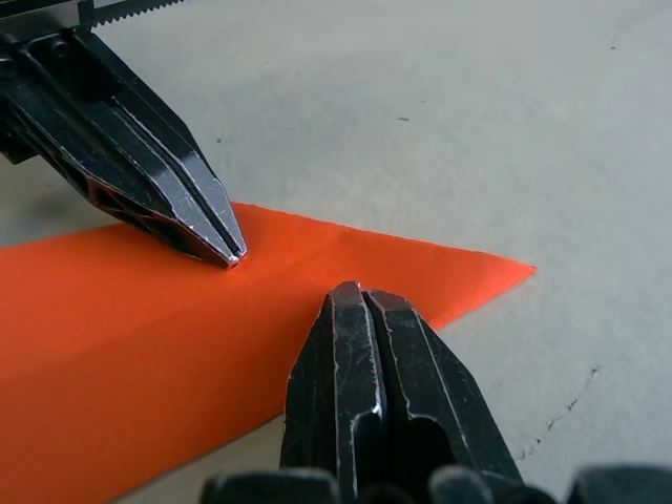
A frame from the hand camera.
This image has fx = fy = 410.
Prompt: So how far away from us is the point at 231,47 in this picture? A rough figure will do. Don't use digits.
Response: Twenty centimetres

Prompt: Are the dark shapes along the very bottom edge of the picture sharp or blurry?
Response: Blurry

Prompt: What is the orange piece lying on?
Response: A pale grey surface

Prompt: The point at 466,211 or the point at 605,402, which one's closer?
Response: The point at 605,402

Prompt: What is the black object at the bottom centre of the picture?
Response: A gripper finger

